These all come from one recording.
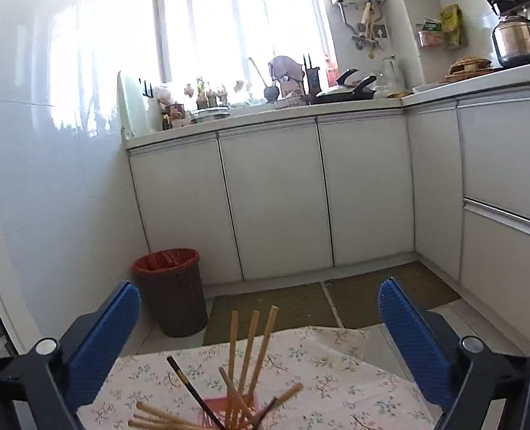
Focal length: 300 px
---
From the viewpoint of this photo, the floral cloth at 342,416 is 36.6 centimetres away.
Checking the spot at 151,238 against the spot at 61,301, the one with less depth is the spot at 61,301.
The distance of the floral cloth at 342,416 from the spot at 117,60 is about 145.9 centimetres.
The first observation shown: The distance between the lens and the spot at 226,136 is 115.7 centimetres.
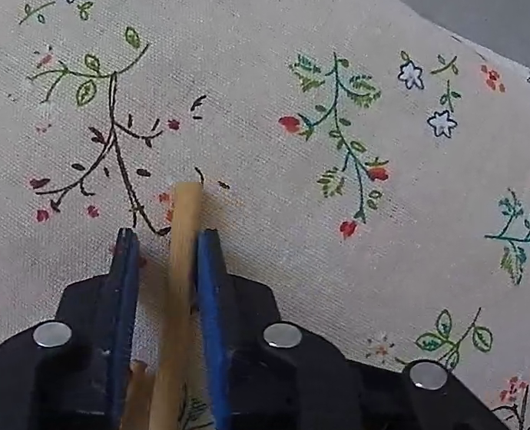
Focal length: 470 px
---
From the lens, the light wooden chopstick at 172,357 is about 12.3 centimetres away.
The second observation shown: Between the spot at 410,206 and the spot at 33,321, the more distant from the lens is the spot at 410,206.
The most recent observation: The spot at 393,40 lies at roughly 14.3 centimetres from the camera.
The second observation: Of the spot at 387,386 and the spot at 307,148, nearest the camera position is the spot at 387,386.
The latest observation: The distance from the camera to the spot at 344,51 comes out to 14.0 centimetres.
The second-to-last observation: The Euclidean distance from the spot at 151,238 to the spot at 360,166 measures 95.6 centimetres.
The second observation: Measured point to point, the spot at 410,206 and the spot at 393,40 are 5.3 centimetres apart.
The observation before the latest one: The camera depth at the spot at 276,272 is 130.7 centimetres.
